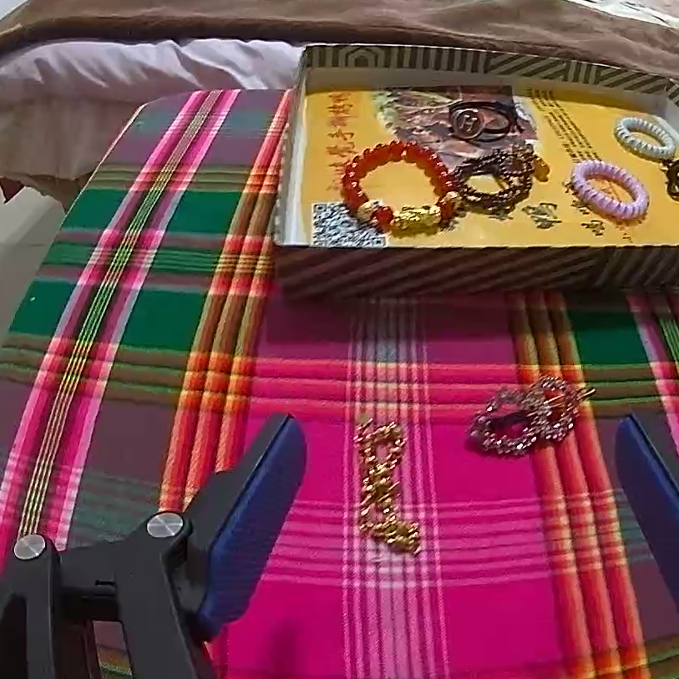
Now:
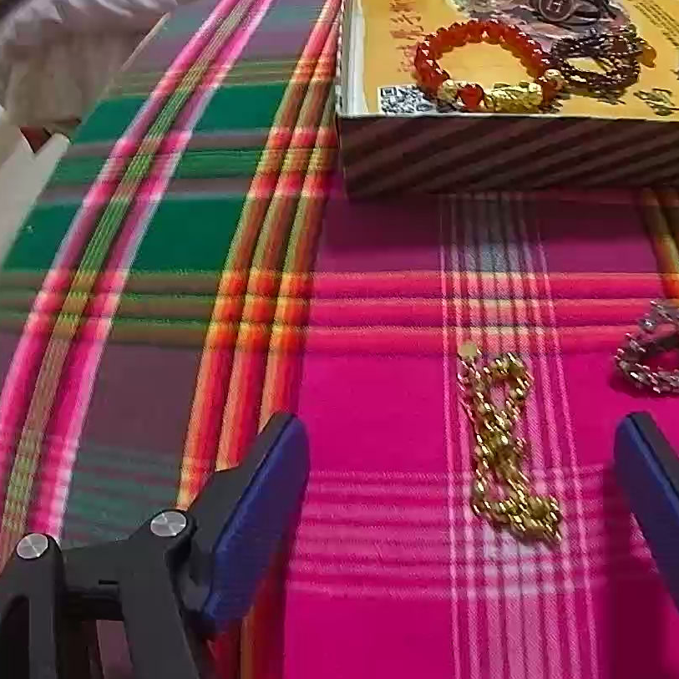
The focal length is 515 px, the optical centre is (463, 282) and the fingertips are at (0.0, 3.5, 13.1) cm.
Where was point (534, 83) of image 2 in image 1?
[435, 206]
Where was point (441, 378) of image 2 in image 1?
[343, 437]
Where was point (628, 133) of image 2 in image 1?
[500, 255]
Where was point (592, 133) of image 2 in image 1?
[468, 258]
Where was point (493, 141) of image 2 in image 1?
[393, 262]
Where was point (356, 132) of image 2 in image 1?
[288, 255]
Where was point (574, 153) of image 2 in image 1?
[458, 269]
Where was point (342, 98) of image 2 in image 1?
[281, 215]
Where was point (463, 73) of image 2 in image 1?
[380, 192]
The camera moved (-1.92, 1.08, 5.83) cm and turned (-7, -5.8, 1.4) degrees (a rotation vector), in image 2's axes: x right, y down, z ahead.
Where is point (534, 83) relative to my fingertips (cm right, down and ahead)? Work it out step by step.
Same point in image 1: (435, 206)
Lens distortion: too large to triangulate
Depth by eye: about 20.2 cm
Right of the camera: about 3.0 cm
Down from the camera: about -8.3 cm
Offset = (right, down, depth) - fingertips = (3.0, -8.3, 20.2) - (0.0, 3.5, 13.1) = (3.0, -11.8, 7.1) cm
Between the fingers? no
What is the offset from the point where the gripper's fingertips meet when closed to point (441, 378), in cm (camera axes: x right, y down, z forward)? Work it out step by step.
Same point in image 1: (343, 437)
Lens distortion: too large to triangulate
Depth by eye: about 13.5 cm
Right of the camera = (x - centre x) * depth / focal length = (441 - 463) * 13.5 / 515 = -0.6 cm
Down from the camera = (y - centre y) * depth / focal length = (378 - 282) * 13.5 / 515 = 2.5 cm
Offset = (right, down, depth) - fingertips = (-0.6, 2.5, 13.5) - (0.0, 3.5, 13.1) = (-0.6, -1.0, 0.4) cm
Between the fingers? maybe
